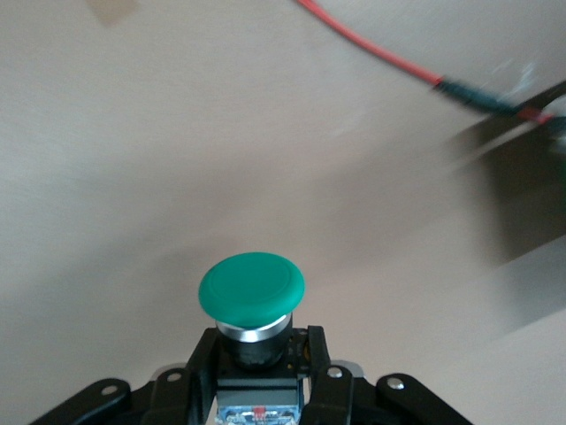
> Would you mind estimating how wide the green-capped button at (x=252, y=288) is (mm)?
39 millimeters or so.
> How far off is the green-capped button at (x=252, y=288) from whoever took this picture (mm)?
It's about 127 millimeters away.
